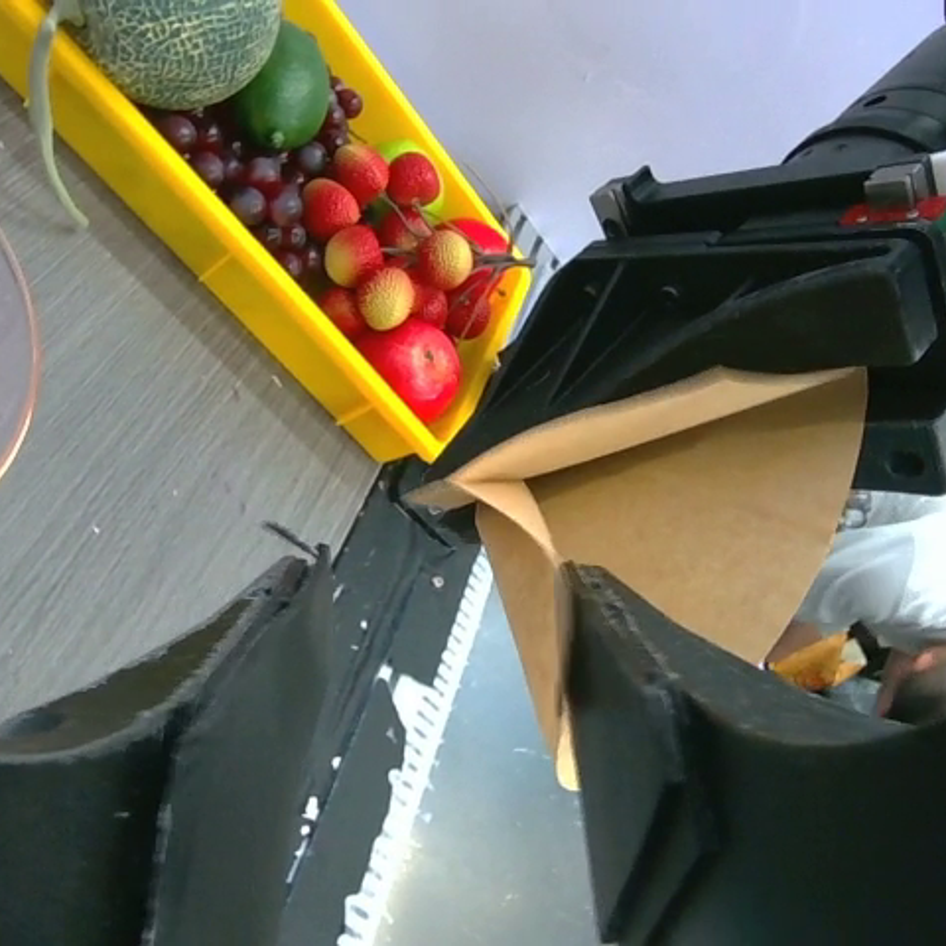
**Question:** Which direction and how far sideways to align the fingertips with the tan paper @ x=702, y=487?
A) left 0.058m
B) right 0.058m
**Answer:** B

**Question:** What is the separation between the fingertips and the melon @ x=176, y=54?
A) 0.344m
B) 0.178m
**Answer:** A

